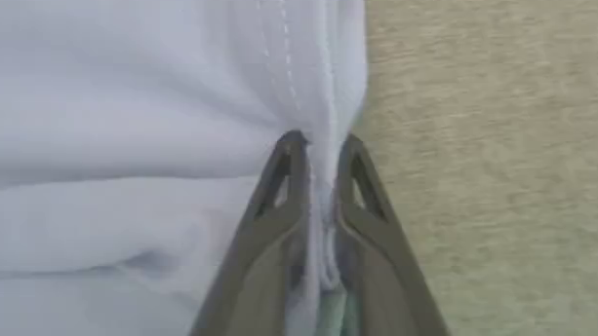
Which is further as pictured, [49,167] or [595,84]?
[49,167]

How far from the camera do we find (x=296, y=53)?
0.10 m

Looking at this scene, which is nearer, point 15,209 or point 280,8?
point 280,8

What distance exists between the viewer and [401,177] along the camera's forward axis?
11.1cm

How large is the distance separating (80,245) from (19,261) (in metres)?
0.02

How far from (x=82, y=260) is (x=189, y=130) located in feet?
0.14

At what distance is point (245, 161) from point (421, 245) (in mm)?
45

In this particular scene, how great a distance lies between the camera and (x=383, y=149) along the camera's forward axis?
0.11m

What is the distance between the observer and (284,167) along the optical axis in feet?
0.32

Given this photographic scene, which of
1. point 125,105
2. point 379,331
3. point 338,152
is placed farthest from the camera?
point 125,105

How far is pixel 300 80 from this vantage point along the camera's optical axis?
0.10 metres

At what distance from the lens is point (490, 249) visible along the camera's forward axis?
4.26 inches

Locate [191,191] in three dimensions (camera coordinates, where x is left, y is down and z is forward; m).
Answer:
(0.027, 0.006, 0.122)

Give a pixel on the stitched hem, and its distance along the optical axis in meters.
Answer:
(300,4), 0.100 meters

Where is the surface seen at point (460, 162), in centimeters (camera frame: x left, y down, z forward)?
(-3.6, -0.2, 11.0)

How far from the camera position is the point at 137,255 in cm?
12.3

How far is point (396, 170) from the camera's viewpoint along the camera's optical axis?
112 millimetres

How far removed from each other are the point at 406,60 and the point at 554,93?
0.111ft
